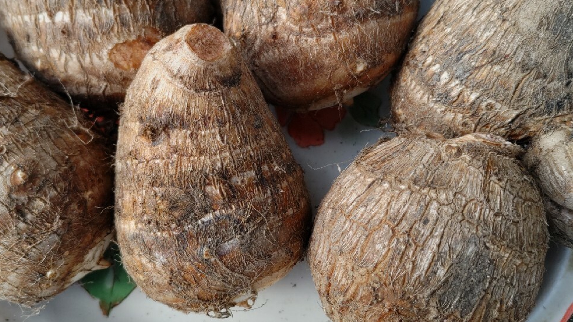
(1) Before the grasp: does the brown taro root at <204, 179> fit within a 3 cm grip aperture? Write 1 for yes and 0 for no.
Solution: 0
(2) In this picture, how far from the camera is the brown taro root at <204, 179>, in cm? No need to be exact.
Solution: The depth is 32 cm.
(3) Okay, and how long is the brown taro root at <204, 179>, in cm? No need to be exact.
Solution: It measures roughly 11 cm.
